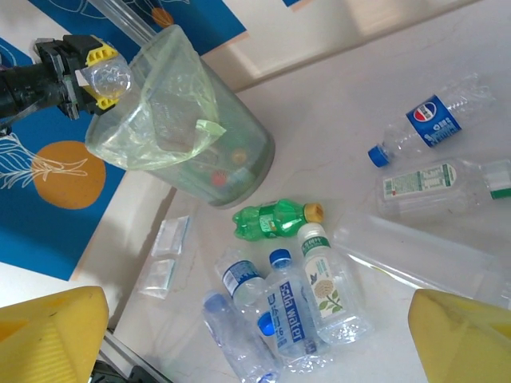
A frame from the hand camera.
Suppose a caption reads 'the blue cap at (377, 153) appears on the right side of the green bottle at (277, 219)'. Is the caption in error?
no

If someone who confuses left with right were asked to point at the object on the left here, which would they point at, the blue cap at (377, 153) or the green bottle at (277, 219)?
the blue cap

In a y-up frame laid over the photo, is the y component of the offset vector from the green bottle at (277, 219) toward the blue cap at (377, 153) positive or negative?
positive

